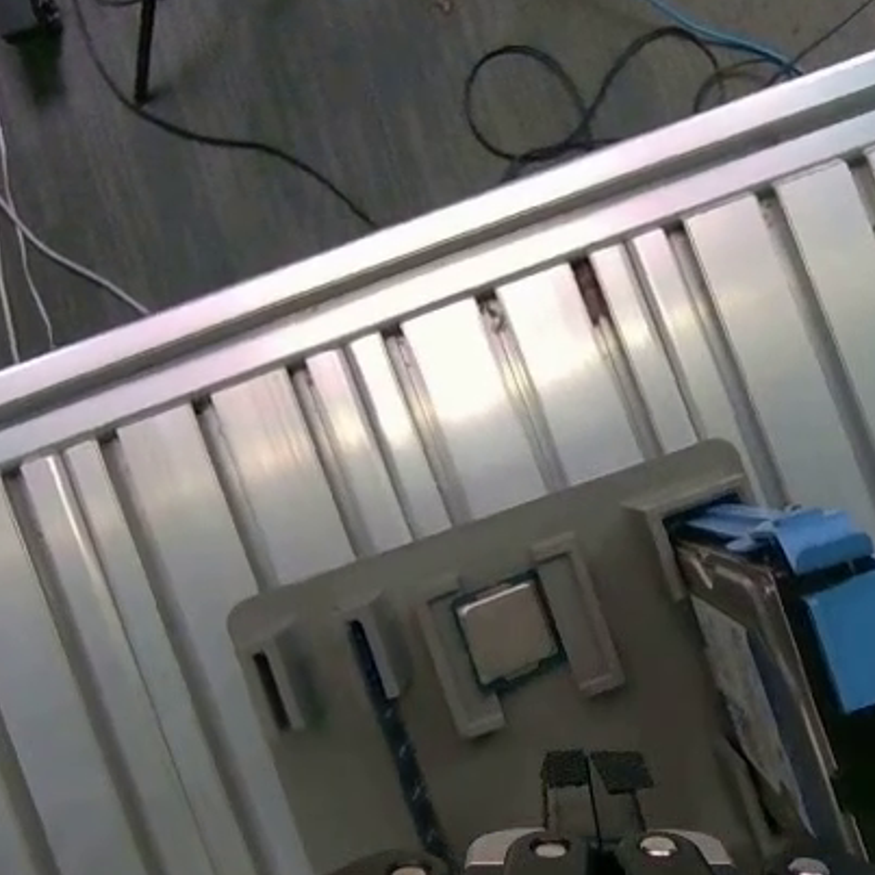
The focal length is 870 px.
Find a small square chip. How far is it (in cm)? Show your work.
Location: (500, 628)
Edges: (493, 590), (522, 676)
Span in pixels = sqrt((522 - 493)**2 + (676 - 590)**2) = 91 px
Physical span ~ 3.4 cm
Depth = focal length * physical span / span in pixels = 870 * 3.4 / 91 = 32.5 cm
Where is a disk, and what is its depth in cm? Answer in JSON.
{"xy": [767, 678], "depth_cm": 22.0}
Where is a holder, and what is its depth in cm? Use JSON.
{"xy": [346, 604], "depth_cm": 32.0}
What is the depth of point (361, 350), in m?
0.34
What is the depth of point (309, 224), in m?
1.19
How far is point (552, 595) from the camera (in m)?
0.32
